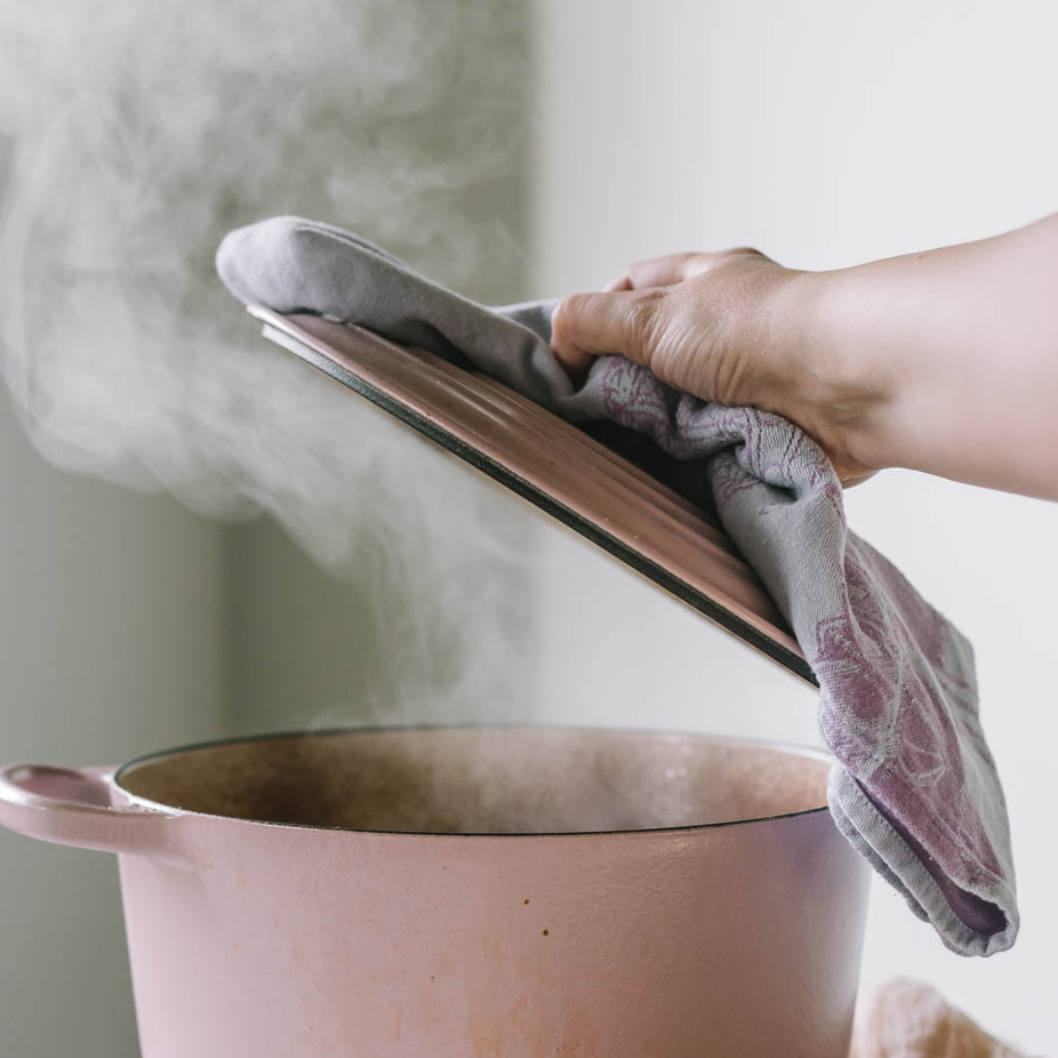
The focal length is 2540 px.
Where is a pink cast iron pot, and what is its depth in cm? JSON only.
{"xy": [474, 939], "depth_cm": 84.7}
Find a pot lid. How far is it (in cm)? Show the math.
Pixel: (553, 470)
Opposite edges: (253, 305), (812, 672)
Size in the image = √((812 - 253)² + (672 - 305)²) = 669 px
Real size ≈ 22.2 cm
Distance = focal length · real size / size in the image = 2540 · 22.2 / 669 = 84.3 cm
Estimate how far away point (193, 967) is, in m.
0.90
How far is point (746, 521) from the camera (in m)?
0.88
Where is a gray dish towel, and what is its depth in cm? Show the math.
Pixel: (790, 546)
Opposite edges: (265, 219), (1017, 916)
Size in the image = √((1017 - 265)² + (916 - 219)²) = 1025 px
Real size ≈ 35.4 cm
Distance = focal length · real size / size in the image = 2540 · 35.4 / 1025 = 87.7 cm
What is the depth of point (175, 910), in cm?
90.1
